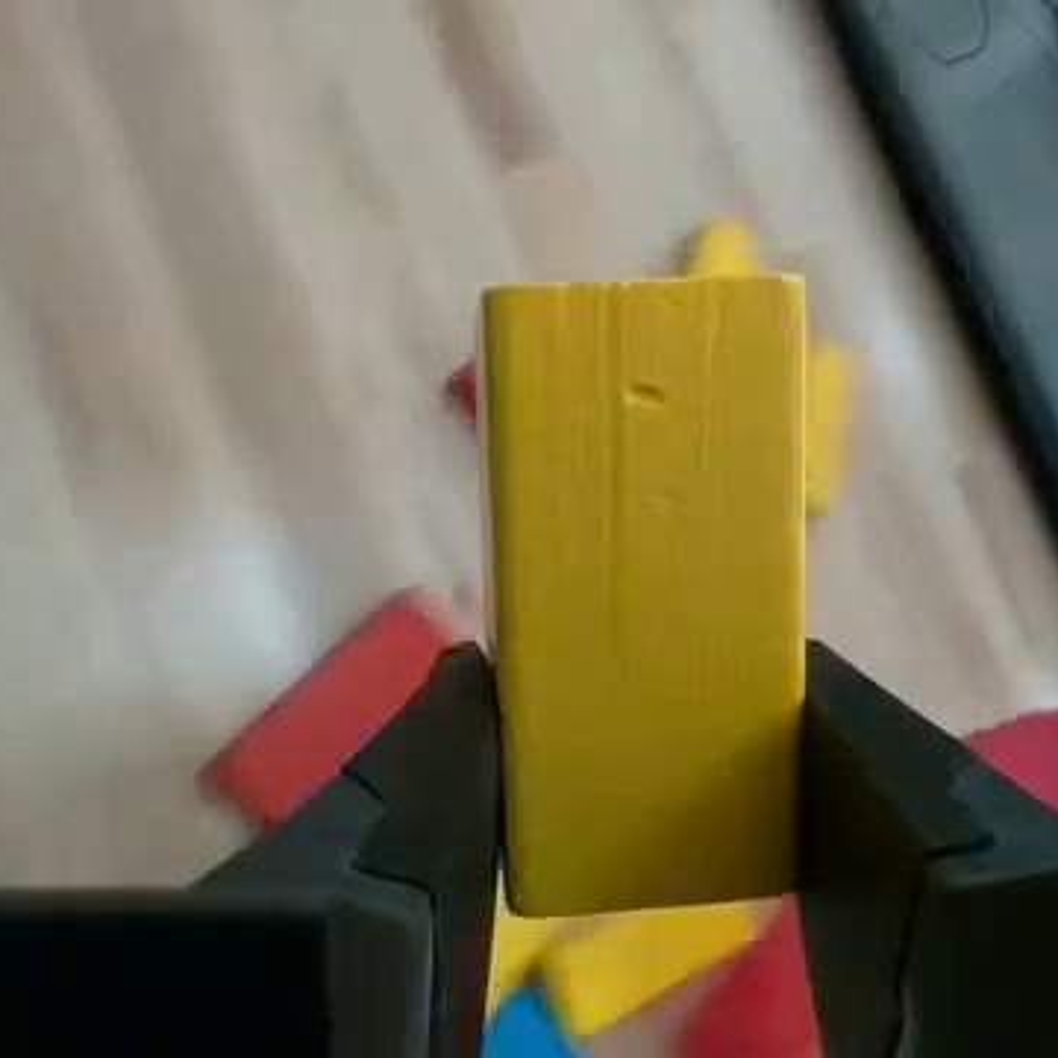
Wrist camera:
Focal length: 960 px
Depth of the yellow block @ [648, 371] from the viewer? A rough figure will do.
0.09 m.

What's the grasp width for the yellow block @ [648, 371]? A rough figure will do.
0.03 m.

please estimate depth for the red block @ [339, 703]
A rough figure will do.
0.27 m.

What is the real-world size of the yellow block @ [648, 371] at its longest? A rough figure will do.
0.06 m.

